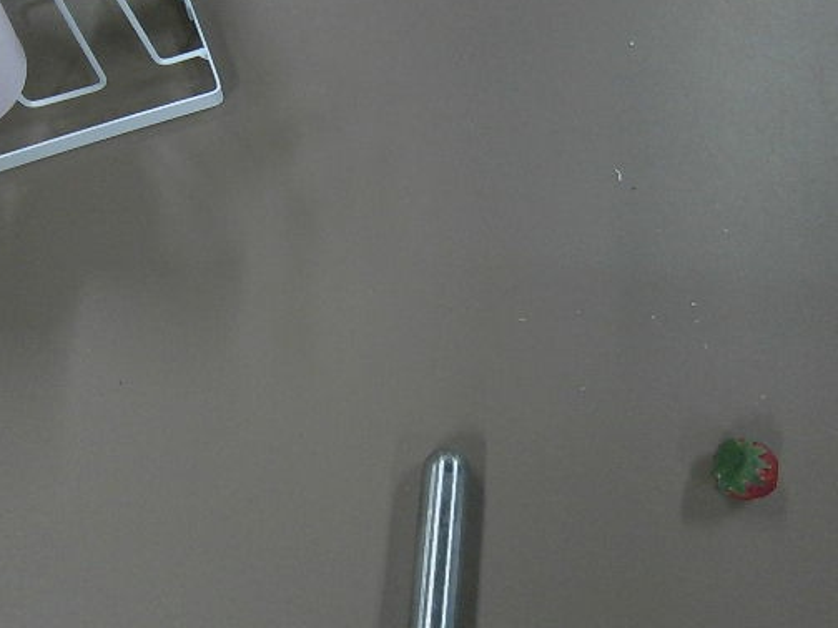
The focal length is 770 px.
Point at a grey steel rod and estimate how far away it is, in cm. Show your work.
Position in the image: (438, 578)
Edges: (417, 572), (460, 575)
Size in the image = sqrt((460 - 417)^2 + (575 - 572)^2) = 43 px
True size: about 2.1 cm
Depth = focal length * true size / size in the image = 770 * 2.1 / 43 = 37.6 cm
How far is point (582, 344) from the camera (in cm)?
42.5
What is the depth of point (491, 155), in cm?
44.6
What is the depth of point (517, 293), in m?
0.428
